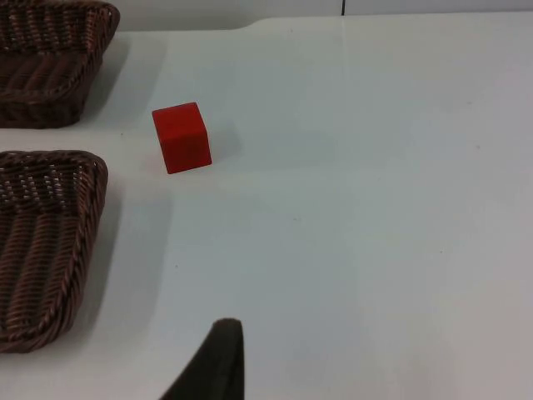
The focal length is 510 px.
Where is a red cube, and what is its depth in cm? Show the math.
Pixel: (181, 137)
Opposite edges: (175, 106), (191, 169)
Size in the image = √((191 − 175)² + (169 − 106)²) = 65 px
Real size ≈ 6.8 cm
Distance = focal length × real size / size in the image = 510 × 6.8 / 65 = 53.4 cm
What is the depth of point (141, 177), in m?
0.542
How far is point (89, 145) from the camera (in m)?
0.577
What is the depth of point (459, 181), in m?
0.521
